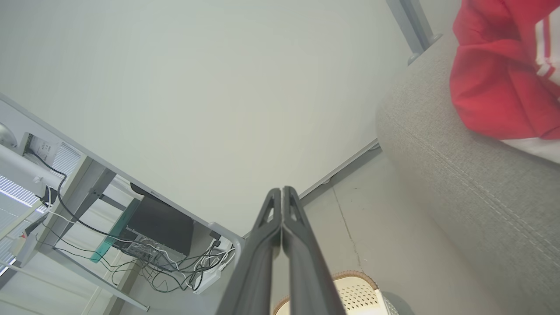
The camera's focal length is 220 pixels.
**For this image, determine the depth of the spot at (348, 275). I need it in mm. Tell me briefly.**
Somewhere near 449 millimetres.

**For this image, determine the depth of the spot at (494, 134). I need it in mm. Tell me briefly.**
Somewhere near 188 millimetres.

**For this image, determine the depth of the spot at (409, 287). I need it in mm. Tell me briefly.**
Somewhere near 487 millimetres.

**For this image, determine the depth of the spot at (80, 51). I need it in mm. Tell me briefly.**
Somewhere near 549 millimetres.

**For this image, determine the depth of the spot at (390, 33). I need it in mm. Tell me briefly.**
Somewhere near 588 millimetres.

